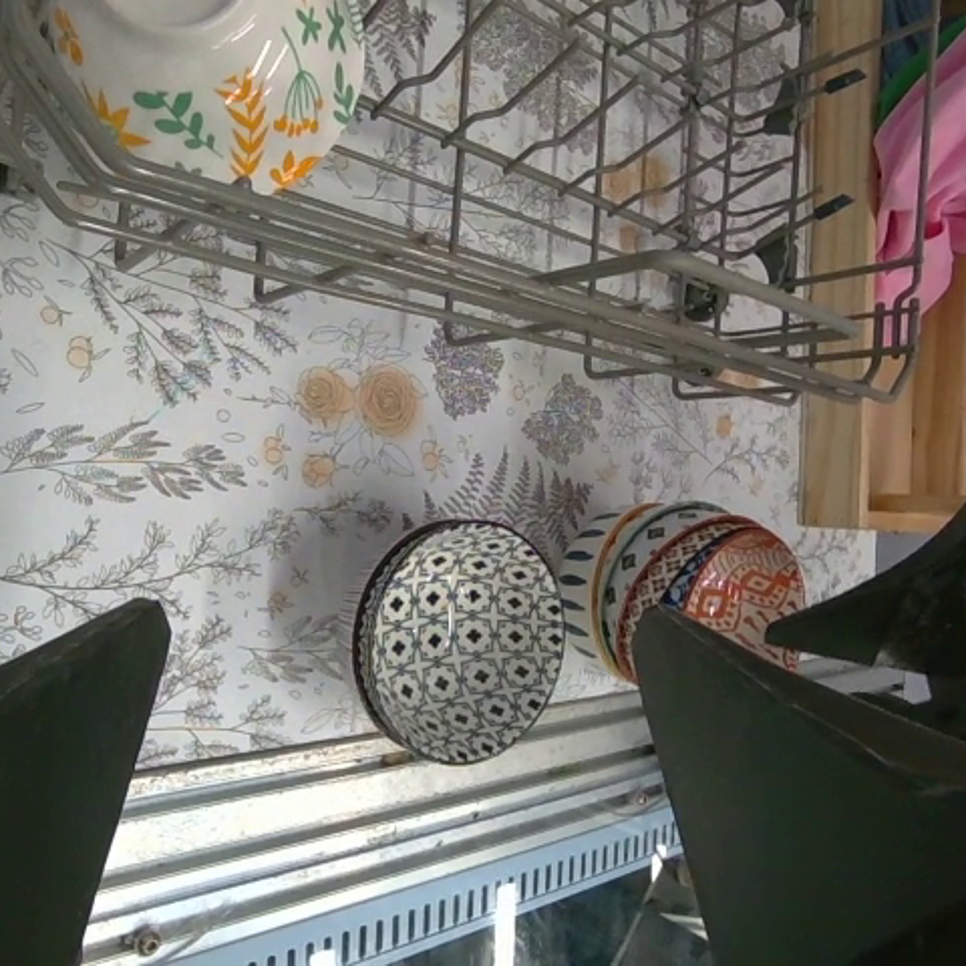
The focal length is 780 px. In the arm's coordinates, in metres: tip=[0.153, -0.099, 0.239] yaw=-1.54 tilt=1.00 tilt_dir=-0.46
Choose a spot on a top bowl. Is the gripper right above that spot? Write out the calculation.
Top bowl: at (218, 89)
Where the gripper would land: (83, 523)
Error right in the picture ≈ 0.018 m
Error up in the picture ≈ 0.150 m
Picture right, in the arm's axes = (cos(yaw), sin(yaw)) = (cos(-1.54), sin(-1.54)) = (0.031, -1.000)
Picture up, in the arm's axes = (-sin(yaw), cos(yaw)) = (1.000, 0.031)
Move = error right × picture right + error up × picture up = 0.018 × (0.031, -1.000) + 0.150 × (1.000, 0.031) = (0.151, -0.013) m
Goal = tip + move = (0.153, -0.099) + (0.151, -0.013) = (0.304, -0.112) m
Distance to move = √(0.151² + (-0.013)²) = 0.152 m
Lined up (within 0.02 m)? 0.152 ≥ 0.02, so no
